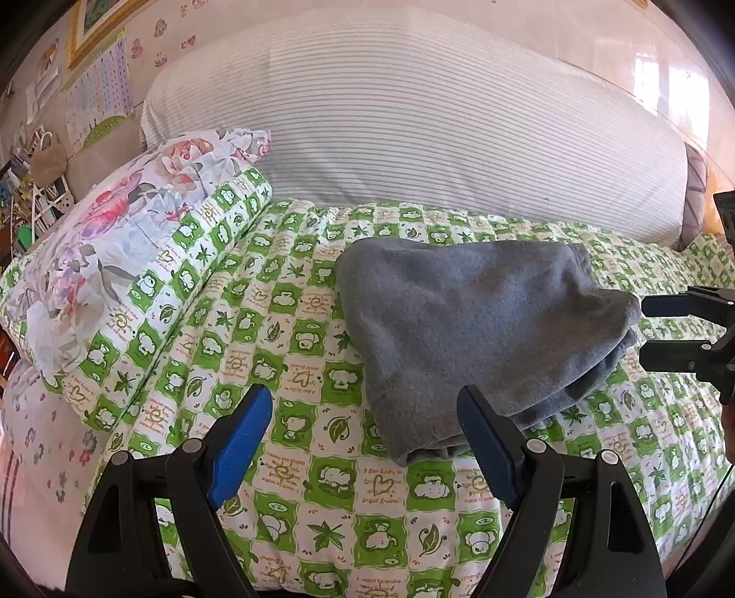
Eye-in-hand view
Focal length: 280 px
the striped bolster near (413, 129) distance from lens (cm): 41.7
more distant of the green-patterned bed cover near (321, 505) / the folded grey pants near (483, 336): folded grey pants
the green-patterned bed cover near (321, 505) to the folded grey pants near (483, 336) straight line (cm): 19.0
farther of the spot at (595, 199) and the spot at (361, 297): spot at (595, 199)
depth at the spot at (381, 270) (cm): 27.3
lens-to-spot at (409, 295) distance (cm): 25.6
